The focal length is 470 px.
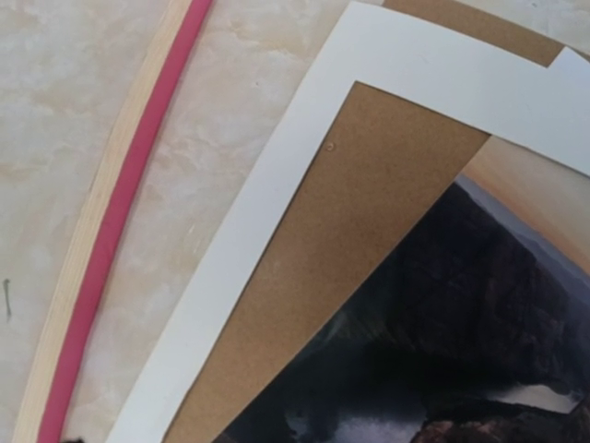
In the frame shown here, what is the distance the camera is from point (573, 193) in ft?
0.665

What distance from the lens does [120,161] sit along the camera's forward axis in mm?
223

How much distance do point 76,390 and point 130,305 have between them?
0.051 metres

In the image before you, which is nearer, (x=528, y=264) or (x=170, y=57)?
(x=528, y=264)

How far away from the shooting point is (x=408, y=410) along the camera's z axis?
188 millimetres

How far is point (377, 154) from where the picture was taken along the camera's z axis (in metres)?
0.221

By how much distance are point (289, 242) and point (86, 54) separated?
0.182 meters

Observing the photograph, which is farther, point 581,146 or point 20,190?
point 20,190

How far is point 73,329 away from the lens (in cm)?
20.8

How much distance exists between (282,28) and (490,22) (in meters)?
0.117

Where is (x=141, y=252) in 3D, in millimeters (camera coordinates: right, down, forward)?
(-74, 15, 228)

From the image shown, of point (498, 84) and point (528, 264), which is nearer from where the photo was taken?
point (528, 264)

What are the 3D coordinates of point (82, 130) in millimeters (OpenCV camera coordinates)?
(-120, -53, 256)

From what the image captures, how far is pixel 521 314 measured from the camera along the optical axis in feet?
0.628

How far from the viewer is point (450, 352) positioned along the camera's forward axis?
0.192 meters

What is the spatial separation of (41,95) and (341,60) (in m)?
0.186

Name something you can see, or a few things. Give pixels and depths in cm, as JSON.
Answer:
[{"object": "brown backing board", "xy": [369, 212], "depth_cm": 21.4}]

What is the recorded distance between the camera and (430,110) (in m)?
0.224
